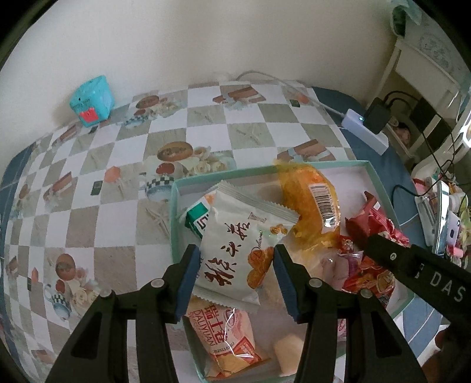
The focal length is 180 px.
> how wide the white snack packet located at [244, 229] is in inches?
2.0
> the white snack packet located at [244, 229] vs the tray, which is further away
tray
